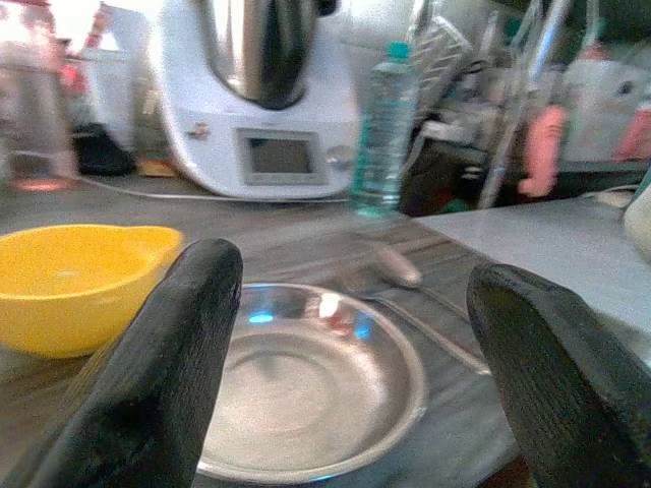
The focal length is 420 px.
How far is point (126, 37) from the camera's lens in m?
0.65

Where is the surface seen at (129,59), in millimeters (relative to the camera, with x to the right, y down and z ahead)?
(-303, -279, 628)

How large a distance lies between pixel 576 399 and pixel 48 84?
1.986 feet

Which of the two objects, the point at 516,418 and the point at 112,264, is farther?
the point at 112,264

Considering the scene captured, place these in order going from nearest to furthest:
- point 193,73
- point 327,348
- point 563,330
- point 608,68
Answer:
point 563,330
point 327,348
point 193,73
point 608,68

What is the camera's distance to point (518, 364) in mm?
78

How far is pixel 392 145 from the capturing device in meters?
0.55

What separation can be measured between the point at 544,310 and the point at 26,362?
0.28 meters

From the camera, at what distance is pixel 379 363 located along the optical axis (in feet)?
0.87

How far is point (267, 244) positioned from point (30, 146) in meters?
0.32

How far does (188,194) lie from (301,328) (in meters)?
0.34

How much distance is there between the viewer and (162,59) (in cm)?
53.4

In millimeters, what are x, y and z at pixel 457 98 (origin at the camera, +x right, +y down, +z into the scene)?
(261, -288, 824)

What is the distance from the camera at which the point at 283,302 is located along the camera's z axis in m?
0.30

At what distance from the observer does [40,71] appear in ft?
1.57

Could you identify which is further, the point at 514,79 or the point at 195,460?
the point at 514,79

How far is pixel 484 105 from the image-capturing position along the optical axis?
30.27 inches

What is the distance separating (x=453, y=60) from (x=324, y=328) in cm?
68.5

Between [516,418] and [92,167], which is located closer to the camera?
[516,418]

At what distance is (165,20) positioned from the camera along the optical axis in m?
0.55

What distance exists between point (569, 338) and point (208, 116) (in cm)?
54.4

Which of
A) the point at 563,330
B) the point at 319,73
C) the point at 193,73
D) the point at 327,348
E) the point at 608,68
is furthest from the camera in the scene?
the point at 608,68

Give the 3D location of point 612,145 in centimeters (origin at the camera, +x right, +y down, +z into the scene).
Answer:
(63.9, -21.4, 91.4)
